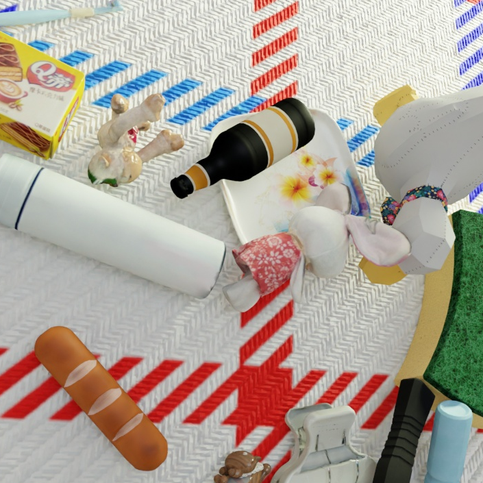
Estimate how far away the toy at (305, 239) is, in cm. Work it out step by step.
Endpoints: (227, 301), (401, 233)
Real span ≈ 20.1 cm
Span in the image = √((401 - 227)² + (301 - 233)²) = 187 px
Focal length ≈ 630 px
Distance from the camera = focal length × real span / span in the image = 630 × 20.1 / 187 = 67.7 cm
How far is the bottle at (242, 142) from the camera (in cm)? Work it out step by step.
Endpoints: (171, 190), (310, 112)
Real span ≈ 17.6 cm
Span in the image = √((310 - 171)² + (190 - 112)²) = 159 px
Distance from the camera = focal length × real span / span in the image = 630 × 17.6 / 159 = 69.7 cm
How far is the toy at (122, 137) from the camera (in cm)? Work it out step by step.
Endpoints: (97, 140), (184, 140)
Real span ≈ 9.0 cm
Span in the image = 184 - 97 = 87 px
Distance from the camera = focal length × real span / span in the image = 630 × 9.0 / 87 = 65.2 cm
